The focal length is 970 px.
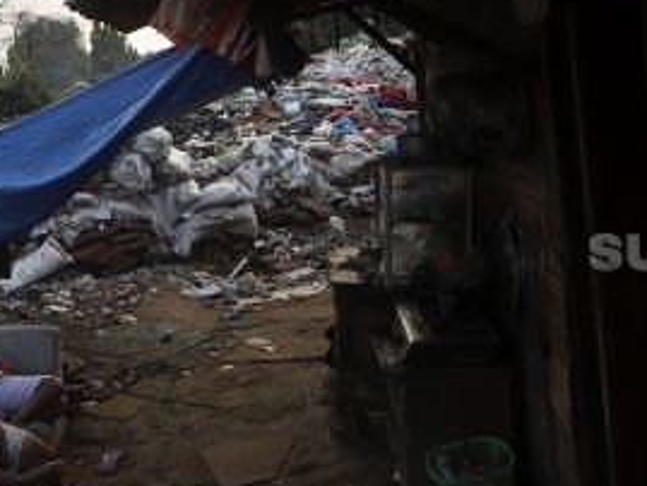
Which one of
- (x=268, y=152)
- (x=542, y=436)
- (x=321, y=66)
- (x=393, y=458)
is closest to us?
(x=542, y=436)

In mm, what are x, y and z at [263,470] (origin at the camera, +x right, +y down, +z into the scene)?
(-352, 1310, 5573)

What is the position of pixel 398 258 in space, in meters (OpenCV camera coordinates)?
(0.37, 0.08, 5.06)

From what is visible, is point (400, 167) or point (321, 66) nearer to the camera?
point (400, 167)

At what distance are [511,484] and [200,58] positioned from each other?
159 inches

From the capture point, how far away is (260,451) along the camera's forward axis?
19.2 feet

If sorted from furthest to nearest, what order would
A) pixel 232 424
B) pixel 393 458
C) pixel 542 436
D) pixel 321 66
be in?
pixel 321 66, pixel 232 424, pixel 393 458, pixel 542 436

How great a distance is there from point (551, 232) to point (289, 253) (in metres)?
7.19

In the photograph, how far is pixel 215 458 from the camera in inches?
228

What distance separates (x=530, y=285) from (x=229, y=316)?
5.03m

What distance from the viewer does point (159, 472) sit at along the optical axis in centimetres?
565

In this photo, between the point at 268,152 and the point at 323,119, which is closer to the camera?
the point at 268,152

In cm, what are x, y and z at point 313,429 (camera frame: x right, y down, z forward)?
(-7, 118, 614)

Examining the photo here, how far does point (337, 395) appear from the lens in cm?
612

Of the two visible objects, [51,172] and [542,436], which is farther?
[51,172]

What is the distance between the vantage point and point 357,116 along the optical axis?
15.2 m

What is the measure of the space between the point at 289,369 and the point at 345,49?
14.9 metres

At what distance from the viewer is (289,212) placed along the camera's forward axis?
11885mm

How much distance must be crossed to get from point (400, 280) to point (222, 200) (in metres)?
6.11

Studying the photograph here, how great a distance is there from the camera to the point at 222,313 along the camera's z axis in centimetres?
913

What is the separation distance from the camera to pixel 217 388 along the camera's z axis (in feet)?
23.2

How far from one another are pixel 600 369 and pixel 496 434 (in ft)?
3.97

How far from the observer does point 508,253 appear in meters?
4.68
